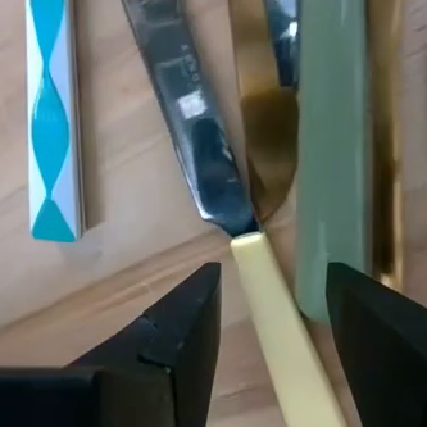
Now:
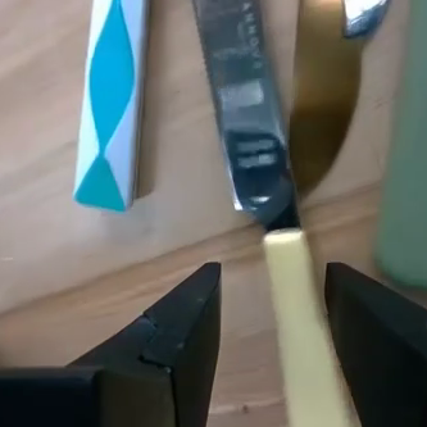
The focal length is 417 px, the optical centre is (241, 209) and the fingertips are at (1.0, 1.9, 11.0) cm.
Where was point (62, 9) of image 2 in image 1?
[5, 74]
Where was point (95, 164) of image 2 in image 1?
[45, 205]
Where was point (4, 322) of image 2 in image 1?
out of view
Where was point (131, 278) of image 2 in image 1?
[89, 297]
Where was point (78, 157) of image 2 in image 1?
[30, 198]
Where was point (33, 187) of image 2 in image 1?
out of view
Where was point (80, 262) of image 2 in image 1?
[43, 288]
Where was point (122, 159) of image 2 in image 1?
[68, 198]
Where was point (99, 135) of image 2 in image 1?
[45, 180]
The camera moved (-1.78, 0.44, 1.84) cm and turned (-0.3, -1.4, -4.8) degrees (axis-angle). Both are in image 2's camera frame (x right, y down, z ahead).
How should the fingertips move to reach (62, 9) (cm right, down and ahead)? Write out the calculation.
Same point in image 1: (5, 74)
Lens distortion: small
Corrected for the turn = (5, 74) rotated by (0.3, 1.4, 4.8) degrees = (30, 55)
Disparity in y = 55 - 9 = 46 px
Pixels from centre = 55 - 209 = -154 px
Depth = (focal length * move down - pixels from centre * move ahead) / disparity = (417 * 0.44 - (-154) * 1.84) / 46 = (183.48 - (-283.36)) / 46 = 466.84 / 46 = 10.1 cm
Right of the camera = (x - centre x) * depth / focal length = (62 - 241) * 10.1 / 417 = -4.3 cm
Down from the camera = (y - centre y) * depth / focal length = (9 - 209) * 10.1 / 417 = -4.8 cm
Offset = (right, down, depth) - fingertips = (-4.3, -4.8, 10.1) - (1.0, 1.9, 11.0) = (-5.3, -6.7, -0.9) cm
Between the fingers? no
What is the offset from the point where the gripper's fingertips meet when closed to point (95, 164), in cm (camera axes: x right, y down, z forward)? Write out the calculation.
Same point in image 1: (45, 205)
Lens distortion: small
Corrected for the turn = (45, 205) rotated by (0.3, 1.4, 4.8) degrees = (58, 187)
Disparity in x = 58 - 95 = -37 px
Pixels from centre = 58 - 241 = -183 px
Depth = (focal length * move right - pixels from centre * move ahead) / disparity = (417 * (-1.78) - (-183) * 1.84) / (-37) = (-742.26 - (-336.72)) / (-37) = -405.54 / (-37) = 11.0 cm
Right of the camera = (x - centre x) * depth / focal length = (95 - 241) * 11.0 / 417 = -3.9 cm
Down from the camera = (y - centre y) * depth / focal length = (164 - 209) * 11.0 / 417 = -1.2 cm
Offset = (right, down, depth) - fingertips = (-3.9, -1.2, 11.0) - (1.0, 1.9, 11.0) = (-4.9, -3.1, 0.0) cm
Between the fingers? no
